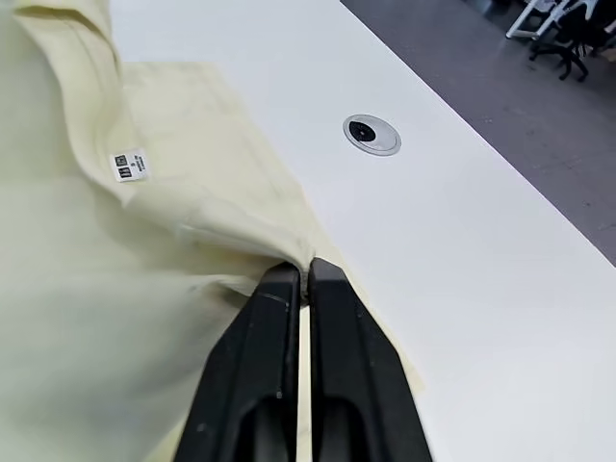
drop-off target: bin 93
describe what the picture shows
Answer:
A black gripper pinches a pale yellow piece of fabric on a white table, with a grey floor and part of a chair in the background.
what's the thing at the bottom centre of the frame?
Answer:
black gripper jaws
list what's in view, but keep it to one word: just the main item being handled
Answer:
cloth
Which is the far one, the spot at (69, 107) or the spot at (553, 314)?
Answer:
the spot at (553, 314)
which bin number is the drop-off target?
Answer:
The drop-off target is bin 93.
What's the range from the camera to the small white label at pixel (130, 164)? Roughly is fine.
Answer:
17 cm
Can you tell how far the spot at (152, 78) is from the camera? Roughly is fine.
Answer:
24 cm
